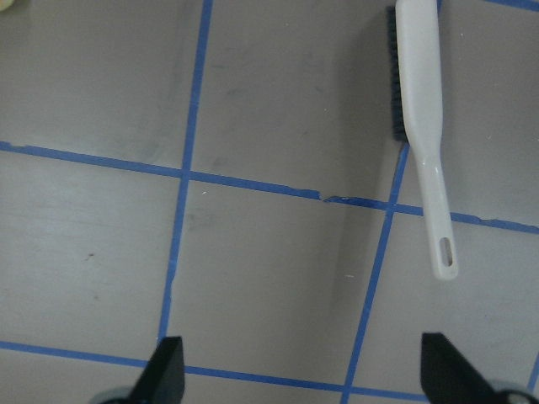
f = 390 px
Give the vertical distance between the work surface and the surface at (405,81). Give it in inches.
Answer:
1.9
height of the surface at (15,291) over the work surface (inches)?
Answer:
0.0
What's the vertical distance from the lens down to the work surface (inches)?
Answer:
17.1
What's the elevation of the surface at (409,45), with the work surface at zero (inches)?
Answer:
1.9
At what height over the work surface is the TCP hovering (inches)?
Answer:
11.4
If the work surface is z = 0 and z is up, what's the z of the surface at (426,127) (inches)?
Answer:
2.0
